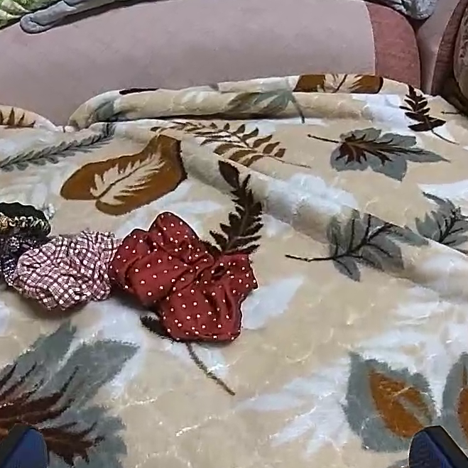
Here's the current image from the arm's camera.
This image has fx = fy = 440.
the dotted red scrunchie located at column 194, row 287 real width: 8.6 cm
